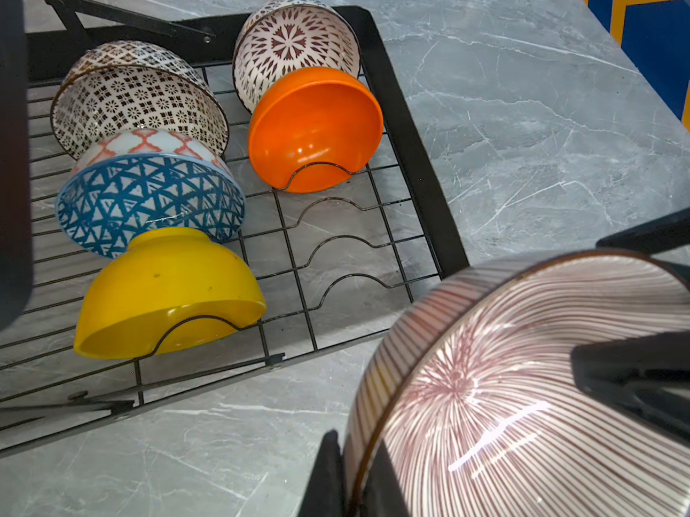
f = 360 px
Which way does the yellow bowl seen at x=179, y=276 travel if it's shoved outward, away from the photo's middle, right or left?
left

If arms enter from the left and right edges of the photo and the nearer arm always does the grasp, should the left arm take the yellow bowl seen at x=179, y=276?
yes

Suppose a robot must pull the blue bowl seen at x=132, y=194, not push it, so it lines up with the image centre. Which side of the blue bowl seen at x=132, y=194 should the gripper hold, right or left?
right

